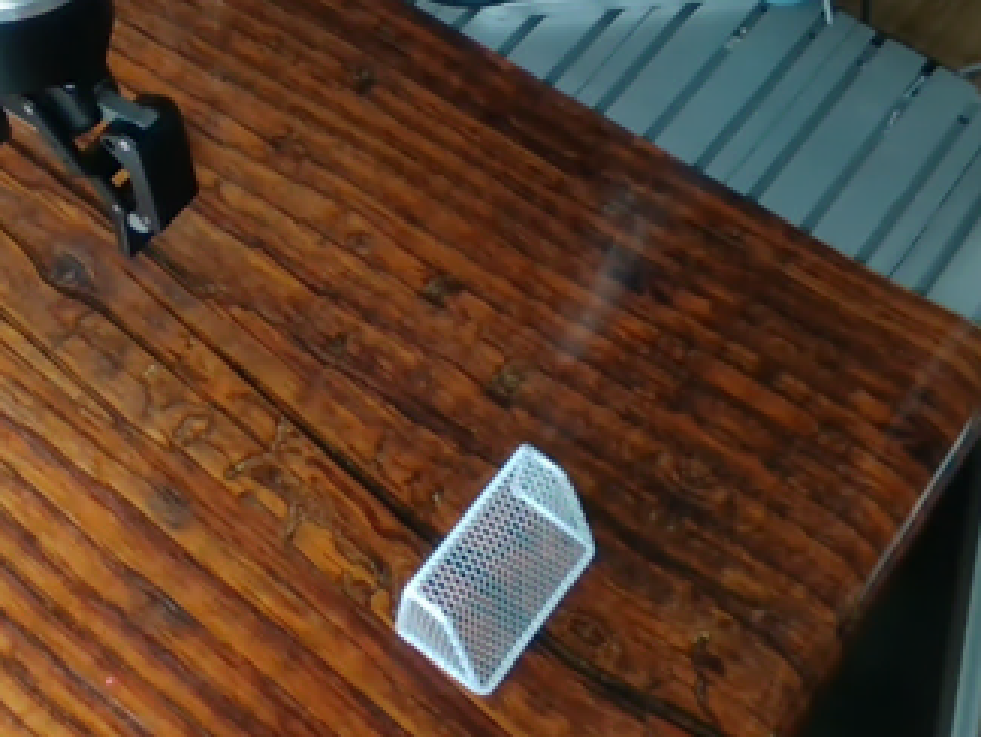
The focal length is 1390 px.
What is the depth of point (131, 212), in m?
0.590
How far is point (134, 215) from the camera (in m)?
0.599
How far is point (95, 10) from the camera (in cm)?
52.3
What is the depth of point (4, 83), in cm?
52.6
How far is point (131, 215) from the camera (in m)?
0.601
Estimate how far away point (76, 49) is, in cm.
52.6
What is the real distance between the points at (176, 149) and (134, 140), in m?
0.027
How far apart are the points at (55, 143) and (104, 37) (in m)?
0.055
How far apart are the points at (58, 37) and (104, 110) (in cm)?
4.4
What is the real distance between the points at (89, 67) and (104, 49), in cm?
1.0
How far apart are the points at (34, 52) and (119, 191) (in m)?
0.085
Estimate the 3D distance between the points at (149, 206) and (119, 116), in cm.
4.2
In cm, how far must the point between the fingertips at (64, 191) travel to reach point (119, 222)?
5.7
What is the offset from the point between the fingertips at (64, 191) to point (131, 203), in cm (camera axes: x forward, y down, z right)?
-6.0, 1.1, 3.9
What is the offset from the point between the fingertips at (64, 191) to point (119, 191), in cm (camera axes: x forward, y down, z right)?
-6.4, 0.6, 3.5
